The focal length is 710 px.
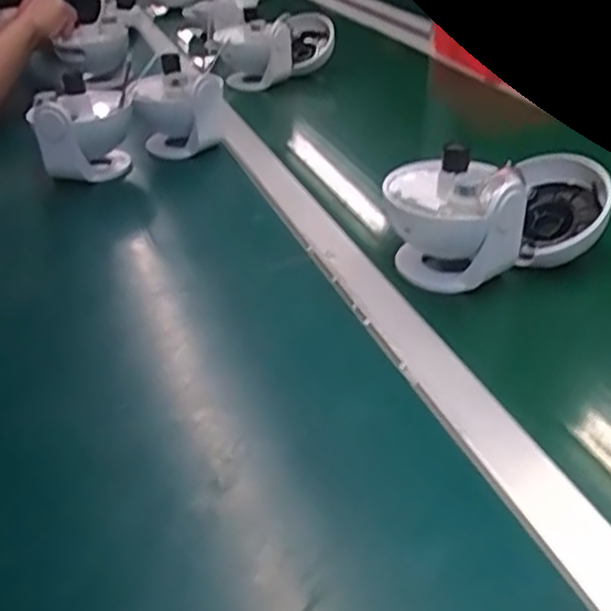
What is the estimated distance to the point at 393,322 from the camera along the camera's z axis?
0.57 m

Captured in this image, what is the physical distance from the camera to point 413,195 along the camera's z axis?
1.979 ft

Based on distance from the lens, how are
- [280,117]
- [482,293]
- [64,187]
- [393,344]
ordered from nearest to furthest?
[393,344]
[482,293]
[64,187]
[280,117]

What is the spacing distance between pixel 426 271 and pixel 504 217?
0.298 ft

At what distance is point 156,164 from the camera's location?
879 millimetres

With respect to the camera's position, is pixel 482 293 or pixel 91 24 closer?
pixel 482 293

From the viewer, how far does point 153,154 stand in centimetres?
87.6

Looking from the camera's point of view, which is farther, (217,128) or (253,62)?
(253,62)

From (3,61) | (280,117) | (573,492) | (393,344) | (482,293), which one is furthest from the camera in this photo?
(280,117)

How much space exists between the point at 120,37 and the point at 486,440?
87.1 centimetres

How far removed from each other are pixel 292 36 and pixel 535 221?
1.933ft

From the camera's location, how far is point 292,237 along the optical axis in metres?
0.69

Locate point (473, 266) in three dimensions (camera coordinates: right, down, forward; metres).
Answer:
(0.140, -0.032, 0.591)

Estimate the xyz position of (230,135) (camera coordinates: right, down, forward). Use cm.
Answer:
(-9.4, -21.3, 89.3)

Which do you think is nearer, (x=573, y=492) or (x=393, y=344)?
(x=573, y=492)

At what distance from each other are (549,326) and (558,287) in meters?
0.04

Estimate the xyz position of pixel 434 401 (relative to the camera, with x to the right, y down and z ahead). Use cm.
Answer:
(9.0, 6.7, 49.7)

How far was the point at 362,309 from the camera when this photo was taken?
1.917ft

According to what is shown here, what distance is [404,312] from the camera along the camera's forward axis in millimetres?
579

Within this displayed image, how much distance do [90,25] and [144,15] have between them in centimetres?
50.9

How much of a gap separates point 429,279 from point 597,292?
0.501ft

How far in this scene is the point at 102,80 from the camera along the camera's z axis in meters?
1.07

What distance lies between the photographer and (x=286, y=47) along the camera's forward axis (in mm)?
1061
